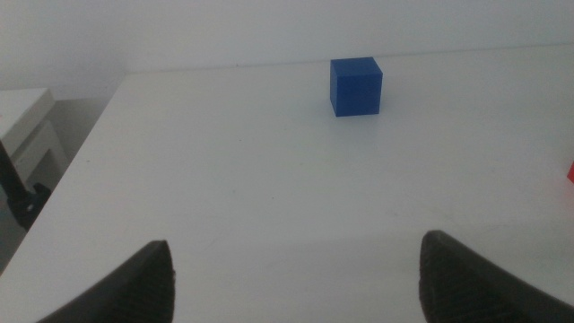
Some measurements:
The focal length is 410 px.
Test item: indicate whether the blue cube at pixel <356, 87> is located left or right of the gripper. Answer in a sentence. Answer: In this image, the blue cube at pixel <356, 87> sits on the gripper's right.
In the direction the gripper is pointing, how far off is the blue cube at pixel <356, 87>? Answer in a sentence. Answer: For the fingertips to be even with the blue cube at pixel <356, 87>, the arm must advance 0.343 m.
